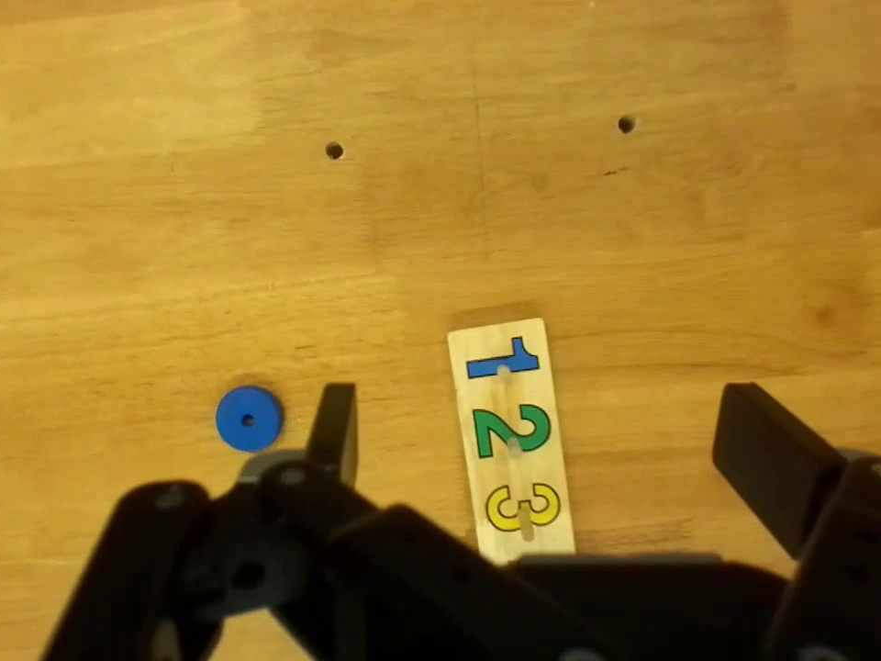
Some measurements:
To put the blue disk at the image centre by turning the camera, should the camera turn right or left? -> left
To remove the blue disk from the shot by discarding one half, right or left, which half goes? -> left
